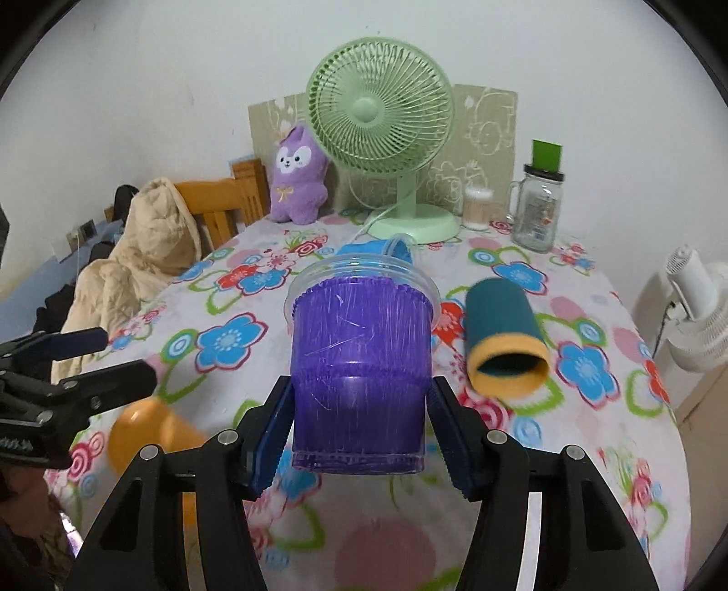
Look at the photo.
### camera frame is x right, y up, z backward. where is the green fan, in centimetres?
2.4, 26.7, -27.7

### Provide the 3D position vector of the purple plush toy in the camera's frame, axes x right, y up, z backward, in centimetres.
-12.2, 23.7, -51.1

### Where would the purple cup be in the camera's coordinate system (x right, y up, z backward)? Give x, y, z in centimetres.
0.1, -1.4, -9.5

